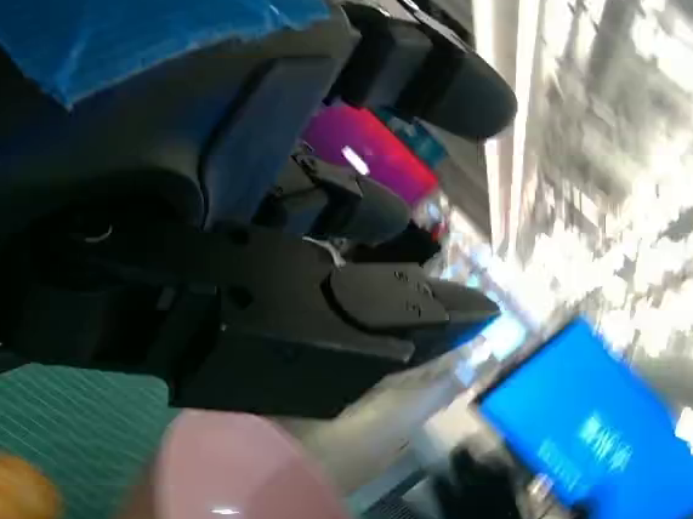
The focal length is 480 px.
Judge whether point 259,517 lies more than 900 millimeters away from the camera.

no

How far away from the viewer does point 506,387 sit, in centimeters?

119.7 centimeters

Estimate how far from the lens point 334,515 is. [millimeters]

376 millimeters

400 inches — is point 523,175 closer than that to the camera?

yes

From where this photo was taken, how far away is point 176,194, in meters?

0.067 meters

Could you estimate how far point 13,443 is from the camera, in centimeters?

28.0 centimeters

